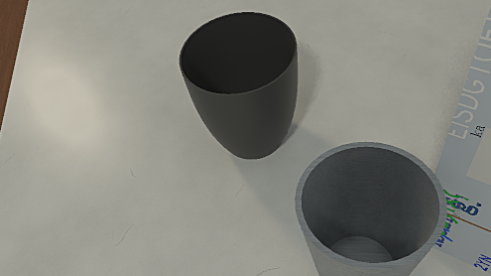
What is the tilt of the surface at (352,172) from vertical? 7°
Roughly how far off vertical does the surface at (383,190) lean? 7°
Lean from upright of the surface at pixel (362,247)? 90°
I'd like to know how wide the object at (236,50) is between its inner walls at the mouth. 2.7 inches
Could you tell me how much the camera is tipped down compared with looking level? 52°
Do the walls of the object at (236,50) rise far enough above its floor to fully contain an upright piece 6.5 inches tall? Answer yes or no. no
